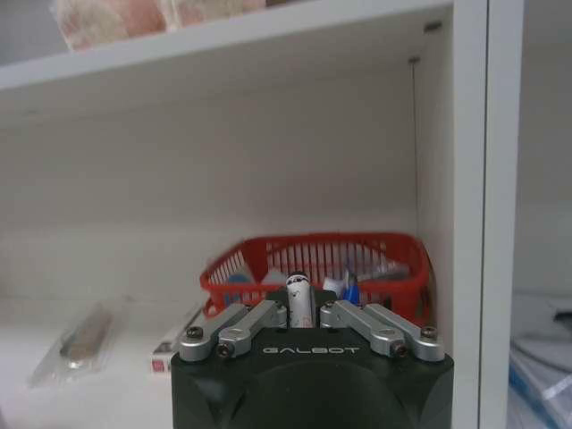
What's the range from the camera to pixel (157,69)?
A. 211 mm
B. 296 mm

B. 296 mm

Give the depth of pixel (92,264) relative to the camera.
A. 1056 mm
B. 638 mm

B. 638 mm

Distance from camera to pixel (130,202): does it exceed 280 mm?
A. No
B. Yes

B. Yes

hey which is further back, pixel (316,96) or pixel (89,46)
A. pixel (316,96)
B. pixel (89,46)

A. pixel (316,96)

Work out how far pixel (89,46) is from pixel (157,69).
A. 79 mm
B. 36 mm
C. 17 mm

A. 79 mm

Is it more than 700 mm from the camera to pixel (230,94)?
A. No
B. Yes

A. No

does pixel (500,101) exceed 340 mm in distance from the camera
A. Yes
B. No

B. No

